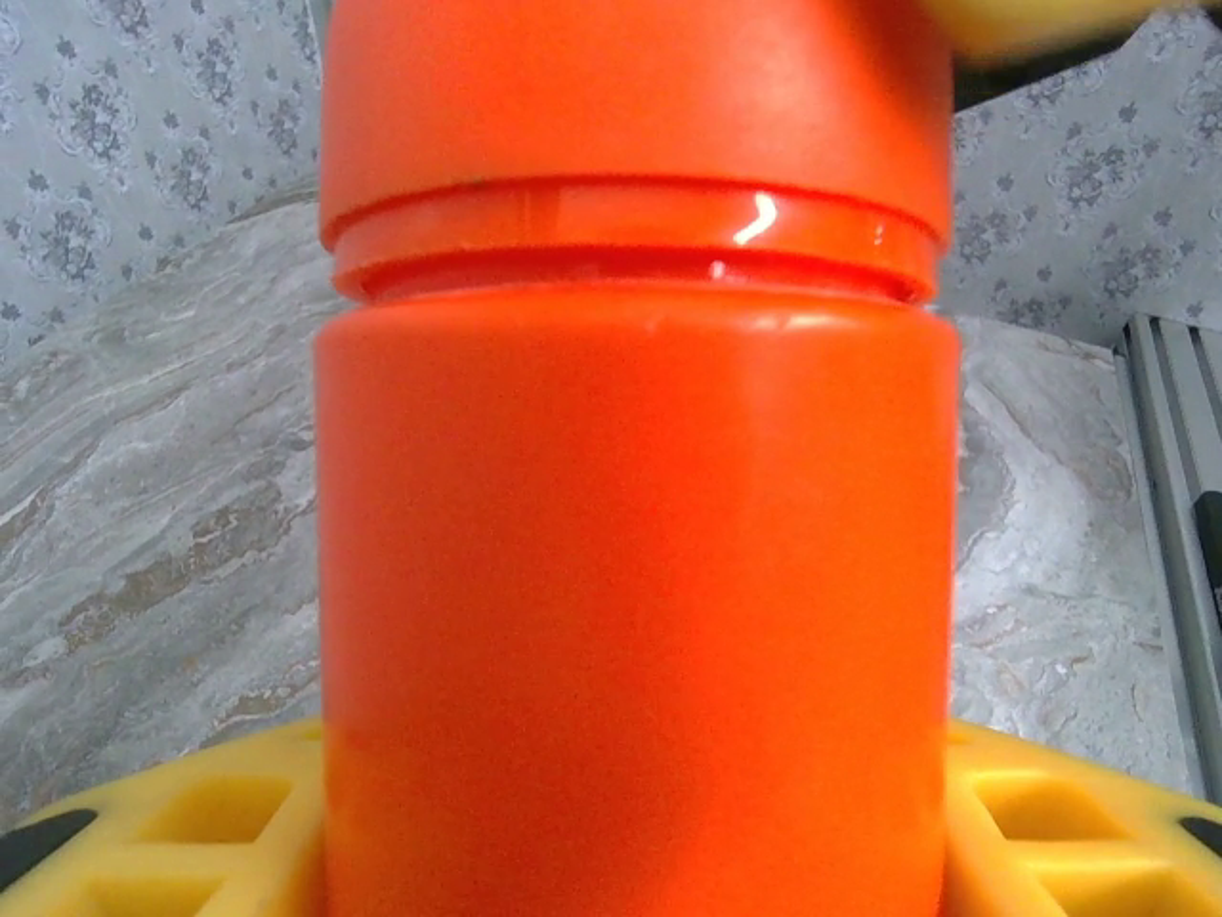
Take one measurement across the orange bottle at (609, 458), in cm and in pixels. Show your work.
Real span: about 4.9 cm
Endpoints: (319, 458), (953, 458)
Apparent span = 953 - 319 = 634 px
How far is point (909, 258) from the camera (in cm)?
5.6
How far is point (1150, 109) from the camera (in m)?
0.521
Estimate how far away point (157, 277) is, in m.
0.555
